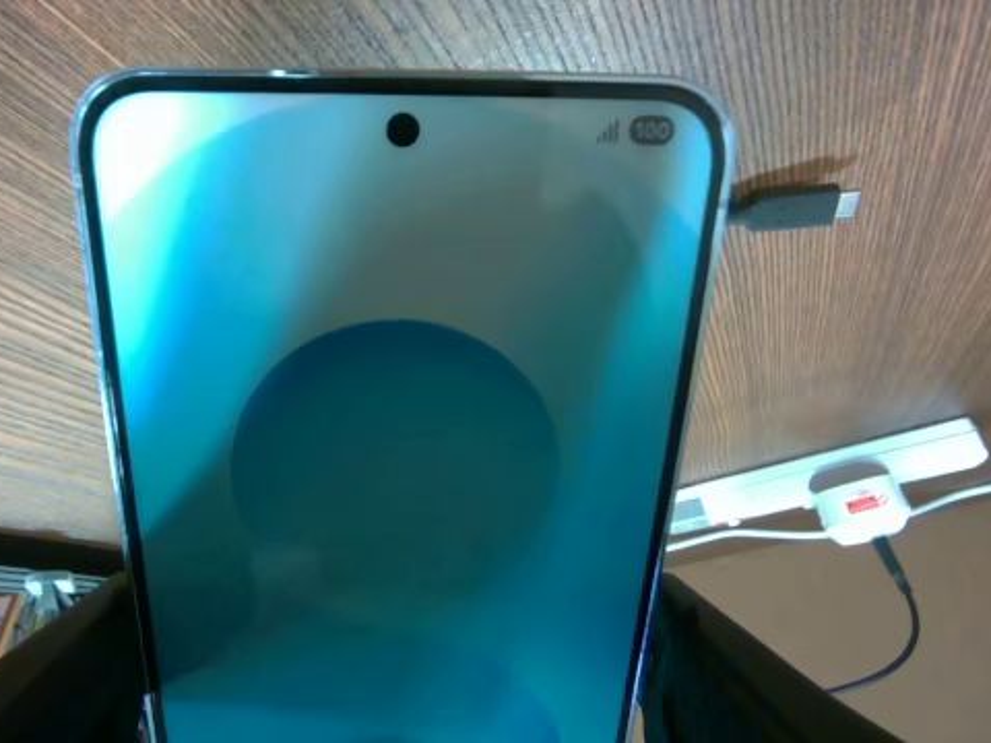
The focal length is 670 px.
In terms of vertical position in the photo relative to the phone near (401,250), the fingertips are further down.
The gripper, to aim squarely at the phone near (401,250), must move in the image up.
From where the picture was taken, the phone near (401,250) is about 7.0cm away.
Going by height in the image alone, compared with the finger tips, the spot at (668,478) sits higher.
